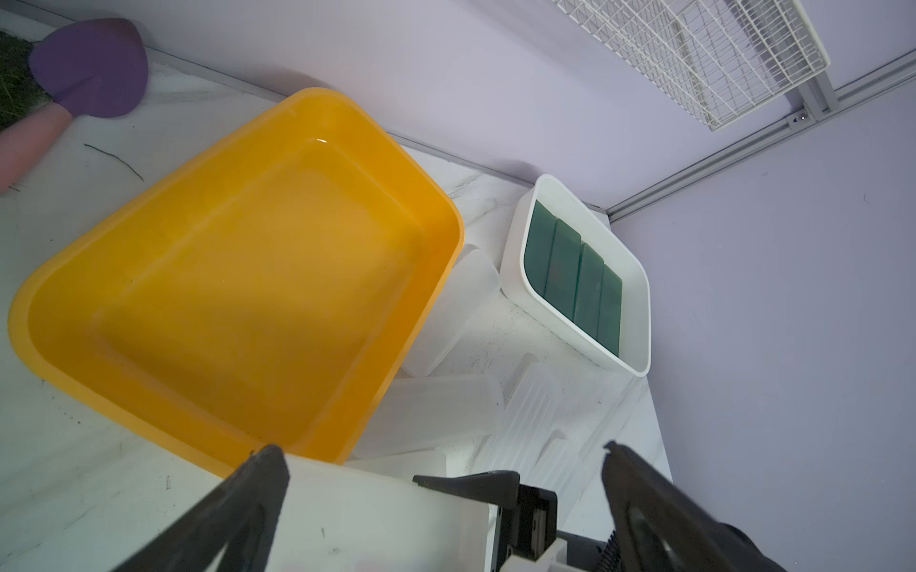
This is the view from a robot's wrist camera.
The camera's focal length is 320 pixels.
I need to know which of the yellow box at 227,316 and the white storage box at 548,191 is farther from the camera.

The white storage box.

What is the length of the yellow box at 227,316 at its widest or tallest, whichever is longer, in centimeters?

Around 36.1 centimeters, longest side.

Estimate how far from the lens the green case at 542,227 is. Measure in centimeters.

It's roughly 60.2 centimeters from the lens.

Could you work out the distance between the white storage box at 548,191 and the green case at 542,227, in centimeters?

Looks like 6.4 centimeters.

